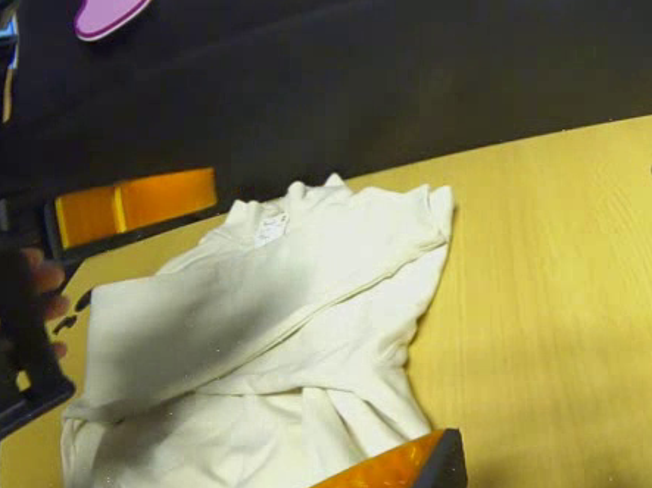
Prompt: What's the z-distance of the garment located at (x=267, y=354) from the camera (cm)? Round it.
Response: 38 centimeters

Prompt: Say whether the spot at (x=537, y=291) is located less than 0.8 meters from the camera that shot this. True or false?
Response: True

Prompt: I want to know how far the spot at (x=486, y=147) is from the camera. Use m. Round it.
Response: 0.53 meters

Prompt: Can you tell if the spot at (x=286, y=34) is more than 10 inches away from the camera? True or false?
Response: True

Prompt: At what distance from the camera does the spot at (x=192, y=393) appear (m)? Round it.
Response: 0.39 meters

